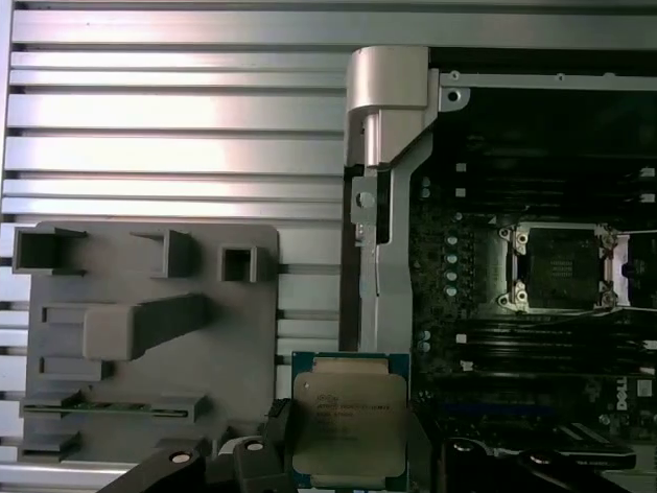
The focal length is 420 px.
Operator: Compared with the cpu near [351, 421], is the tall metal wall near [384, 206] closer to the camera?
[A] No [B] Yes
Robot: A
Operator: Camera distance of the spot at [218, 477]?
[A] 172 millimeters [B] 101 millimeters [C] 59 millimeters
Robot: B
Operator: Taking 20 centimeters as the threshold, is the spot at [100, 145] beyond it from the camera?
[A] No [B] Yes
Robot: B
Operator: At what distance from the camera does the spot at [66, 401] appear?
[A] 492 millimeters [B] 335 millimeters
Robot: B
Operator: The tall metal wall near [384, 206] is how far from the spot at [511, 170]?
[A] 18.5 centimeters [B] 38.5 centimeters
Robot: A
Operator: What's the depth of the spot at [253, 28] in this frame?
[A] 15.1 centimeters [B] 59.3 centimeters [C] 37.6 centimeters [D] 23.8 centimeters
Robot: C
